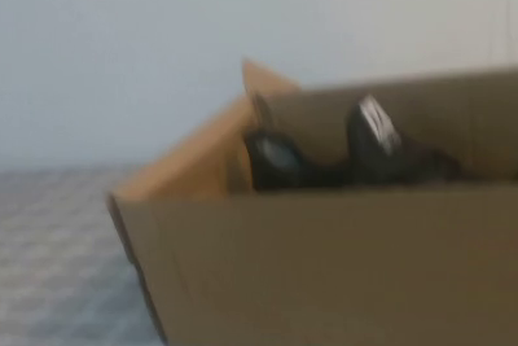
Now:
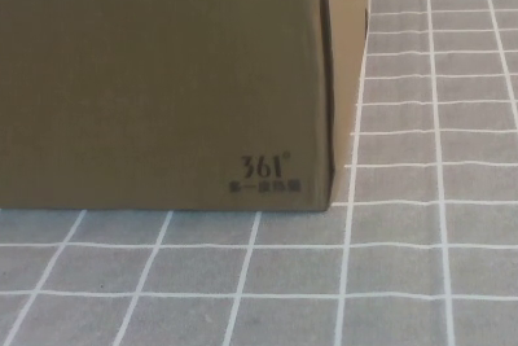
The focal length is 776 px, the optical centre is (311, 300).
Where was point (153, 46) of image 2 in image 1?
[478, 236]
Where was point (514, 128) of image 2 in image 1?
out of view
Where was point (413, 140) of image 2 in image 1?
out of view
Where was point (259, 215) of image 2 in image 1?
out of view
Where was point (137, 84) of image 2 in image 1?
[461, 266]
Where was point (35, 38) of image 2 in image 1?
[380, 230]
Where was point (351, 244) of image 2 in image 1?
out of view
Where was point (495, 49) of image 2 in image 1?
out of view
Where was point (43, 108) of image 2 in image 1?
[379, 282]
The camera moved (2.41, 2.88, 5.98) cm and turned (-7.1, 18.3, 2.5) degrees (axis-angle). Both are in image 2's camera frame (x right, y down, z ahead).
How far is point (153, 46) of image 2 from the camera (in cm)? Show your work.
Same point in image 1: (478, 236)
Lens distortion: small
Corrected for the turn = (478, 236) rotated by (7.1, -18.3, -2.5) degrees = (223, 137)
Shift in y = 137 - 46 = 91 px
Pixels from centre = 137 - 300 = -163 px
Depth = (focal length × move down - pixels from centre × move ahead) / shift = (776 × 2.88 - (-163) × 5.98) / 91 = (2234.88 - (-974.74)) / 91 = 3209.62 / 91 = 35.3 cm
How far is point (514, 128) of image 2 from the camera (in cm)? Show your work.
Same point in image 1: out of view, so can't triangulate
Depth by eye ≈ 46.7 cm
